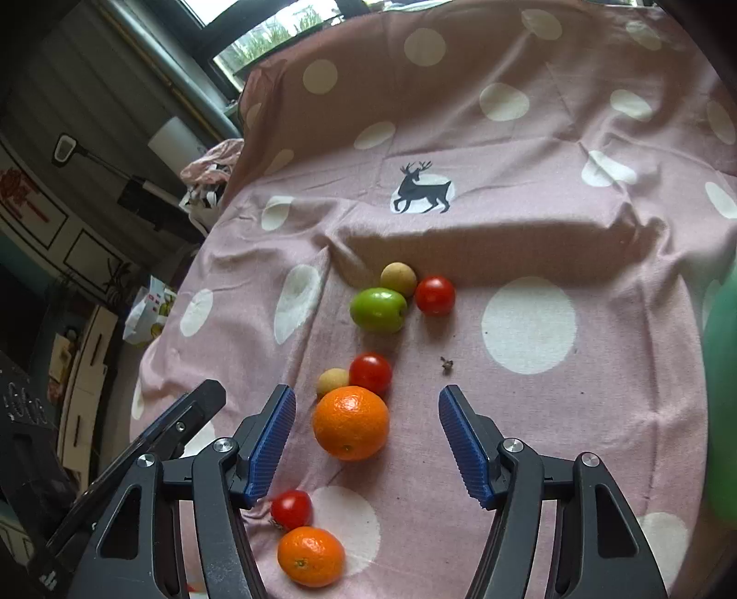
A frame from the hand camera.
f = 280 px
Range to the surface at (541,100)?
(1) 19.4 inches
(2) 8.9 inches
Answer: 2
What's the depth of the surface at (468,465) in this frame?
(1) 1.7 inches
(2) 1.0 inches
(3) 5.6 inches
(4) 3.1 inches
Answer: 4
Please report the distance between the lens and the surface at (307,419).
(1) 7.4 inches
(2) 2.2 inches
(3) 3.3 inches
(4) 4.9 inches
Answer: 1
Please report the distance between the lens and the surface at (277,495).
(1) 11.9 inches
(2) 6.4 inches
(3) 3.4 inches
Answer: 2
Is the surface at (609,307) further back in the scene than the surface at (388,105)?
(1) No
(2) Yes
Answer: 1
Please report the distance between the lens and the surface at (160,134).
(1) 25.3 inches
(2) 17.6 inches
Answer: 1
Let me check the distance from the surface at (277,495) to the surface at (388,105).
(1) 19.8 inches
(2) 13.4 inches
Answer: 1
